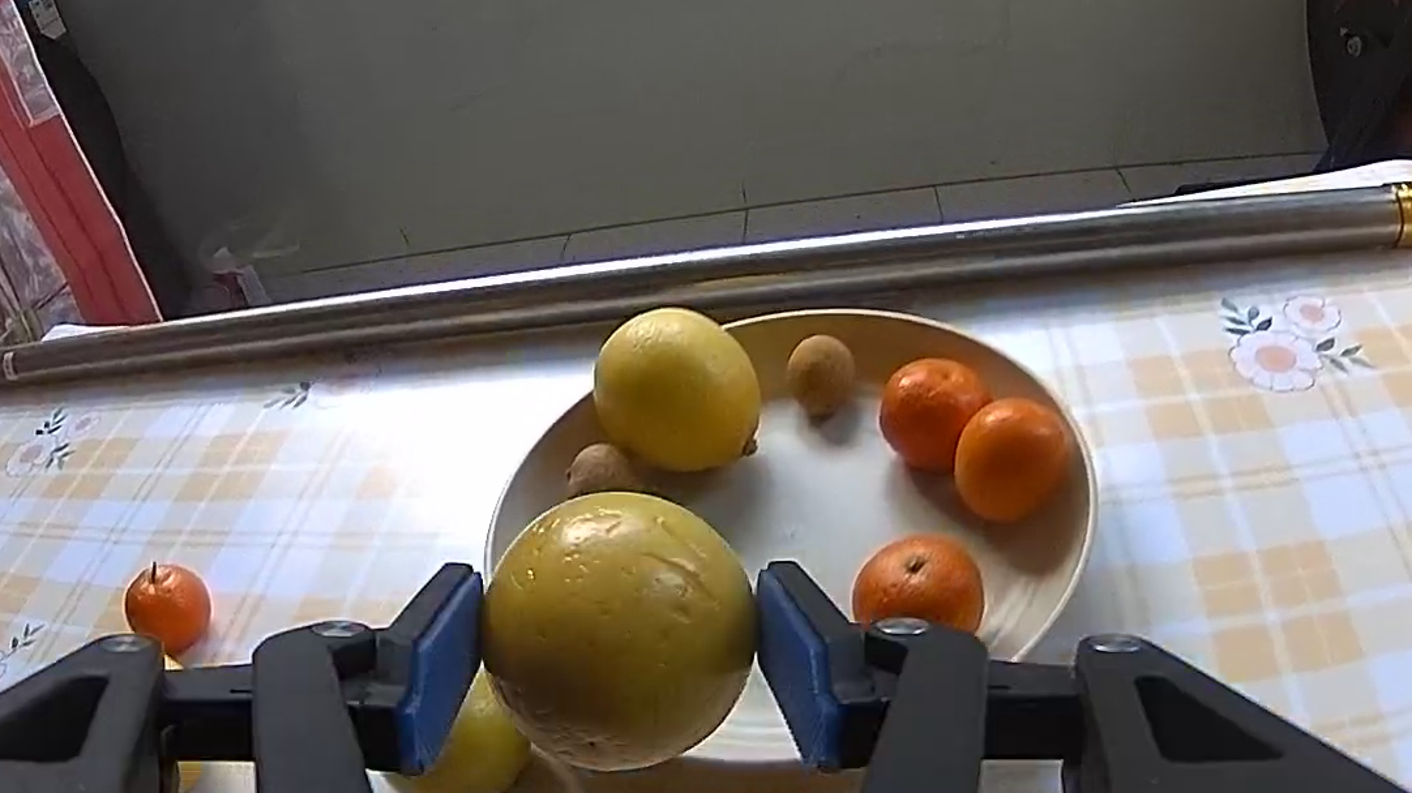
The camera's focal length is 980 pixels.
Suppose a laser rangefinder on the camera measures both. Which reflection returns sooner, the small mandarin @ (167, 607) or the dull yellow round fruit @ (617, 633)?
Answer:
the dull yellow round fruit
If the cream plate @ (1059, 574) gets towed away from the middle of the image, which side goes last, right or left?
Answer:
left
